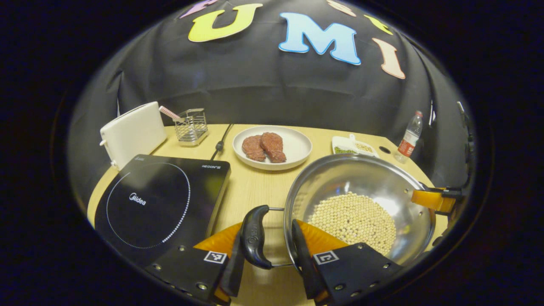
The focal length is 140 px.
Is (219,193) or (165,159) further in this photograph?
(165,159)

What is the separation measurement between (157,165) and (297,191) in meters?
0.275

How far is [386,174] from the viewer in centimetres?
20.4

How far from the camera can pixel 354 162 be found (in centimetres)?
22.2

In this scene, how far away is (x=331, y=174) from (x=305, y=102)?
15.96 inches

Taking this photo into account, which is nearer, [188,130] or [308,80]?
[188,130]

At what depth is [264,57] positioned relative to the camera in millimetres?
388

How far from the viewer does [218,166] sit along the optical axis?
22.7 cm

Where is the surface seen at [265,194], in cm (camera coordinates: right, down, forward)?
(-1.2, 8.4, 24.7)

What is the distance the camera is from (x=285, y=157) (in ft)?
1.066

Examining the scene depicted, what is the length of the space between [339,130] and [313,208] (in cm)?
50.1

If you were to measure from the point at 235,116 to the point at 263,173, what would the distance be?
0.364 meters

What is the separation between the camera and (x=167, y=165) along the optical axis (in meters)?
0.209

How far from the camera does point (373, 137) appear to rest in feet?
1.667

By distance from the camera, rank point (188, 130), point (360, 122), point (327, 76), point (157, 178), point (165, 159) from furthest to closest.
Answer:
point (360, 122) > point (327, 76) > point (188, 130) > point (165, 159) > point (157, 178)

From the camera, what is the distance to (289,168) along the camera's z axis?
12.43 inches

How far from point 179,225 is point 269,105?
0.528 m

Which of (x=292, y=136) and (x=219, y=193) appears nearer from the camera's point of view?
(x=219, y=193)

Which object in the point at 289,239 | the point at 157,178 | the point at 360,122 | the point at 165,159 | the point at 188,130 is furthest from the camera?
the point at 360,122

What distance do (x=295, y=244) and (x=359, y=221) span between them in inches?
6.17

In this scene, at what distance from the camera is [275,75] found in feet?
1.434

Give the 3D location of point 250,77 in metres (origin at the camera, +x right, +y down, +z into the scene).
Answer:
(-0.082, -0.344, 0.444)

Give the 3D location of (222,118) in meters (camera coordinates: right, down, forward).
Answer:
(-0.218, -0.186, 0.544)
